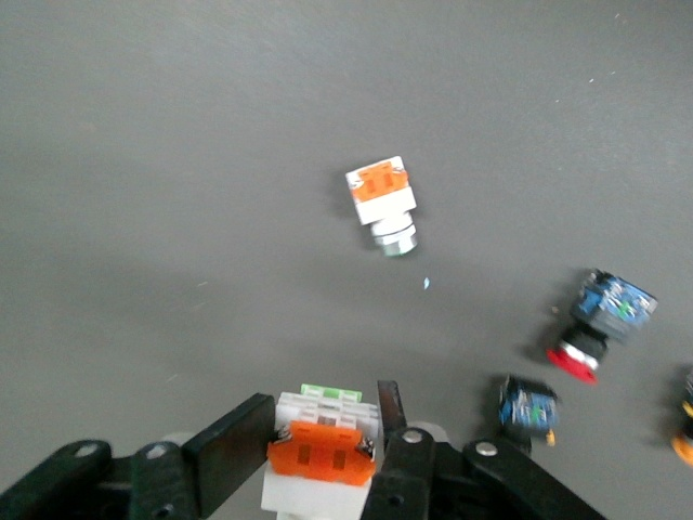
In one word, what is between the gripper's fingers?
Component
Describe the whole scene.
A black two-fingered gripper reaches in from the bottom of the view over a plain grey surface, with a white and orange part between its fingers. A similar white and orange part with a silvery round end lies alone farther up. Several darker parts with blue, red and orange-yellow details are on the right, one of them cut off by the edge.
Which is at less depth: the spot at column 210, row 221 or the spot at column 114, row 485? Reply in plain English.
The spot at column 114, row 485, I think.
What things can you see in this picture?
There are two white and orange parts, a dark and blue part with a red end, a smaller dark and blue part, a partly visible part with an orange-yellow end, and a black gripper, all over a grey surface.
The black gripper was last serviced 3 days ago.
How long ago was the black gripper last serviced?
The black gripper was last serviced 3 days ago.
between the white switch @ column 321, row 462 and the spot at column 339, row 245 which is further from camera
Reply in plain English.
the spot at column 339, row 245
